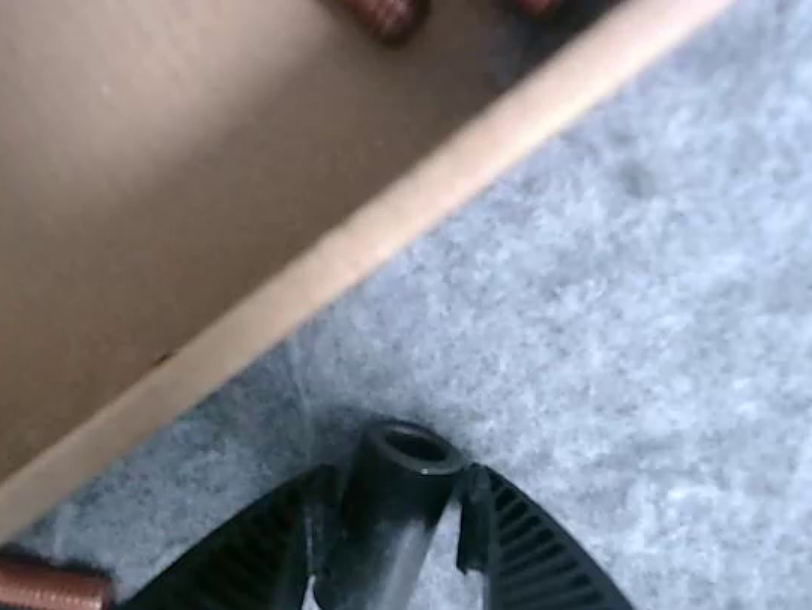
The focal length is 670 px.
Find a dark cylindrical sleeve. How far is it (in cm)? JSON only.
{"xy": [389, 528], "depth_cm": 10.9}
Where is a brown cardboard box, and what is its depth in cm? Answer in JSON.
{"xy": [113, 224], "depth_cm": 11.7}
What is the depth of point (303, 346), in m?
0.121
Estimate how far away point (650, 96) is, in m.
0.104
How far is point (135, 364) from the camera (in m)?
0.124
